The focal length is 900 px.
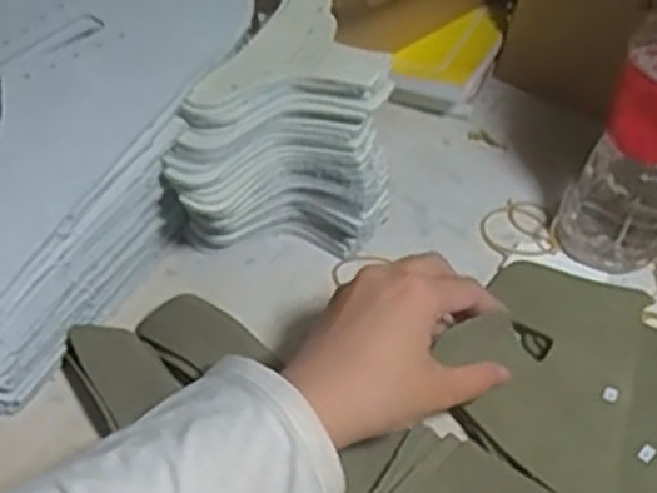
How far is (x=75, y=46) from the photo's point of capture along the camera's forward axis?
46.0 cm

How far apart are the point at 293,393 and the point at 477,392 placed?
0.101 metres

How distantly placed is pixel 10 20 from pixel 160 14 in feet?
0.261

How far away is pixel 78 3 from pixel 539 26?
0.305 meters

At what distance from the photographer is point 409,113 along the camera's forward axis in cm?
62.4

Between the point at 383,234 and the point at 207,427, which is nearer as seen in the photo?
the point at 207,427

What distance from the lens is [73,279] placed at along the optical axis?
41.6 cm

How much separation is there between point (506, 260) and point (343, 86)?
0.152 m

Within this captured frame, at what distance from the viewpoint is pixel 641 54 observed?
483mm

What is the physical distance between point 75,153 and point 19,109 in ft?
0.133

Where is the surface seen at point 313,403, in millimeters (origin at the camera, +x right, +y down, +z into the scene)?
(-6, 67, 382)

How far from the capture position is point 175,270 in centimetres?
50.8

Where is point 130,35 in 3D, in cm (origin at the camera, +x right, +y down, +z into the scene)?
(-10.4, -11.1, 46.8)

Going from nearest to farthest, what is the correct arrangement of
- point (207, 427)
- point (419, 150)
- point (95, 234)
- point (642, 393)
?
point (207, 427)
point (95, 234)
point (642, 393)
point (419, 150)

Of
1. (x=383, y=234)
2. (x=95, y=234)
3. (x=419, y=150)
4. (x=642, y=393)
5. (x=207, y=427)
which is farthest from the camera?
(x=419, y=150)

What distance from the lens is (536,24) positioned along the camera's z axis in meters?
0.618

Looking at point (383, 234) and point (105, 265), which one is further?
point (383, 234)

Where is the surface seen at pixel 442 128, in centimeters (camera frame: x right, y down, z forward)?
(7.6, -7.9, 62.0)

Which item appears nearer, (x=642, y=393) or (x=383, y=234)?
(x=642, y=393)

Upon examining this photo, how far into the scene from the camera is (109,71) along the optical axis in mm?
446

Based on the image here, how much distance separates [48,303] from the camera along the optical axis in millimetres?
403

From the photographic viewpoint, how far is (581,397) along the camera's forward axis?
454mm

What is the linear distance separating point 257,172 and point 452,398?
0.496 feet
